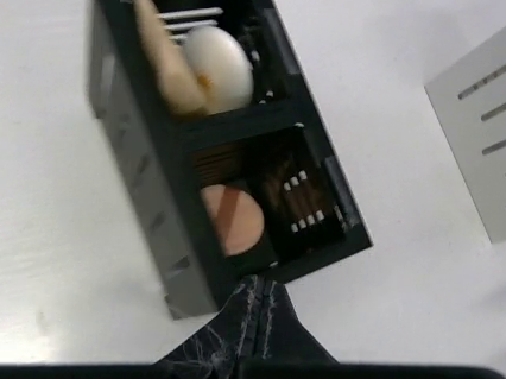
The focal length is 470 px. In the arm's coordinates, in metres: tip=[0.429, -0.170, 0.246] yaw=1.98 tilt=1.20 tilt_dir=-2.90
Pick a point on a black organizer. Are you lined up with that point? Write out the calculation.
Black organizer: at (140, 153)
Going straight down, the gripper lands at: (154, 338)
Error right in the image ≈ -0.032 m
Error up in the image ≈ 0.098 m
Image right, in the arm's axes = (cos(yaw), sin(yaw)) = (cos(1.98), sin(1.98)) = (-0.398, 0.917)
Image up, in the arm's axes = (-sin(yaw), cos(yaw)) = (-0.917, -0.398)
Move = error right * image right + error up * image up = -0.032 * (-0.398, 0.917) + 0.098 * (-0.917, -0.398) = (-0.077, -0.068) m
New position = tip + move = (0.429, -0.170) + (-0.077, -0.068) = (0.352, -0.238) m
Length of the move = sqrt((-0.077)^2 + (-0.068)^2) = 0.103 m
Lined up (within 0.02 m)? 0.103 >= 0.02, so no
